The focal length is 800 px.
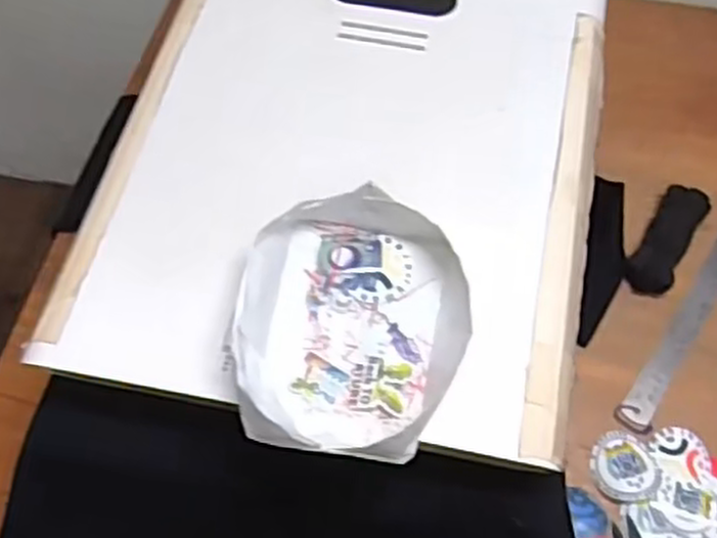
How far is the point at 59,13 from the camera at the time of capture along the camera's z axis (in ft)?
7.21

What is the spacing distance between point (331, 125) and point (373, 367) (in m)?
0.24

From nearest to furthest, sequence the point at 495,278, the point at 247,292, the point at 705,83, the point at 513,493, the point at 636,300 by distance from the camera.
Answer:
1. the point at 247,292
2. the point at 495,278
3. the point at 513,493
4. the point at 636,300
5. the point at 705,83

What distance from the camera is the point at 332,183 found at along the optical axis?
693mm

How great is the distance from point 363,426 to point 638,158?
0.49 m

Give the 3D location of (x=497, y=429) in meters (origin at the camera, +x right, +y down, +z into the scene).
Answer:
(0.099, 0.113, 0.570)

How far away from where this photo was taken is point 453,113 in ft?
2.32

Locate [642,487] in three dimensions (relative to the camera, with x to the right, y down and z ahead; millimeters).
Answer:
(250, 191, 700)

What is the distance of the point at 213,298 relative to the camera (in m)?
0.65

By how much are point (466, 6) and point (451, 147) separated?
159mm

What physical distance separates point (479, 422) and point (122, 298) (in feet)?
0.97

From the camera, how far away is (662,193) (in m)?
0.84

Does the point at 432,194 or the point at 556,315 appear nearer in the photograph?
the point at 556,315

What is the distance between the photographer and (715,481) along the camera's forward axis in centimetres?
70.2

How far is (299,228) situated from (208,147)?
12.8 centimetres

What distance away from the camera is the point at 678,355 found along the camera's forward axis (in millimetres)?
762

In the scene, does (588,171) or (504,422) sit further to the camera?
(588,171)

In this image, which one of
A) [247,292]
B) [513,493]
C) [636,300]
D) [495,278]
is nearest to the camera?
[247,292]

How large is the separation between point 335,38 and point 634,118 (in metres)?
0.38

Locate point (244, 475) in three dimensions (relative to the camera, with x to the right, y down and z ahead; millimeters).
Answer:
(-101, 183, 726)

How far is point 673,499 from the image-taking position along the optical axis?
0.69 m

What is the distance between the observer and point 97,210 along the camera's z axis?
66.8 cm

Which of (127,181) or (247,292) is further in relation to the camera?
(127,181)
